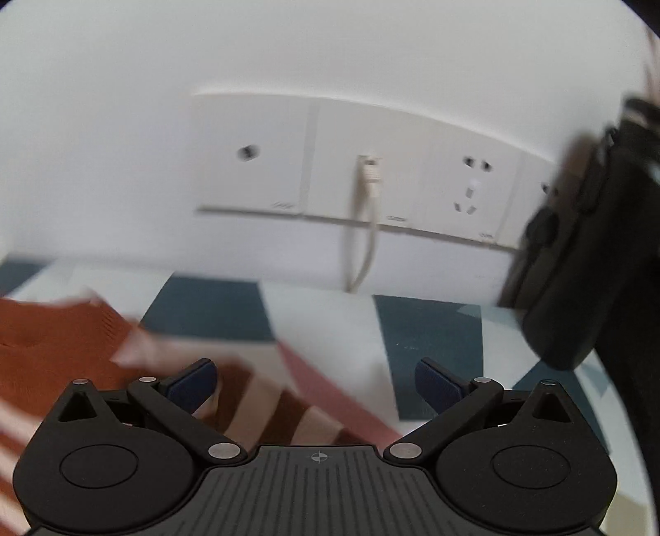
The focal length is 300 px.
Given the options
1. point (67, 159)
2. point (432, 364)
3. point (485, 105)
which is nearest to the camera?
point (432, 364)

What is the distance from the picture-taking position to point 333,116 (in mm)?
194

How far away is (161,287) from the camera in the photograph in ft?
0.751

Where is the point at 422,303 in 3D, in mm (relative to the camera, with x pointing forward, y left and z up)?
(237, -86, -14)

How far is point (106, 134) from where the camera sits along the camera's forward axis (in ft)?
0.644

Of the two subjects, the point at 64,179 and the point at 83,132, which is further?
the point at 64,179

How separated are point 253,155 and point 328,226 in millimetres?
86

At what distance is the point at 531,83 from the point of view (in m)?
0.159

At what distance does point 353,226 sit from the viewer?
254mm

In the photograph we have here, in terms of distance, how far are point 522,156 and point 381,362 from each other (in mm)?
205

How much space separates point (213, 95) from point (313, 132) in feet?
0.264

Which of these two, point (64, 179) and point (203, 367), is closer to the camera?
point (203, 367)

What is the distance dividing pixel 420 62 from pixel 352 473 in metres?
0.235

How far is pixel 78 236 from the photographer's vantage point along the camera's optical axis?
261 millimetres

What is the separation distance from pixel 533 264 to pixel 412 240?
13.2 centimetres

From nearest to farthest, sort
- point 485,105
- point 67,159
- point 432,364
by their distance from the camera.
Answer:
point 432,364 < point 485,105 < point 67,159

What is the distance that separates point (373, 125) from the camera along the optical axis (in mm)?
196

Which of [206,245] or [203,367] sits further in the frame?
[206,245]

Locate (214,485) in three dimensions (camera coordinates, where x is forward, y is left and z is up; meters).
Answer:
(0.045, 0.018, -0.036)

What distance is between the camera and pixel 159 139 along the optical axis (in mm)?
205

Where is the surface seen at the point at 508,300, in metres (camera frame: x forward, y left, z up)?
(0.274, -0.202, -0.016)

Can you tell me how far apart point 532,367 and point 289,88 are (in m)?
0.272

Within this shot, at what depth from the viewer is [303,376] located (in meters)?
0.179
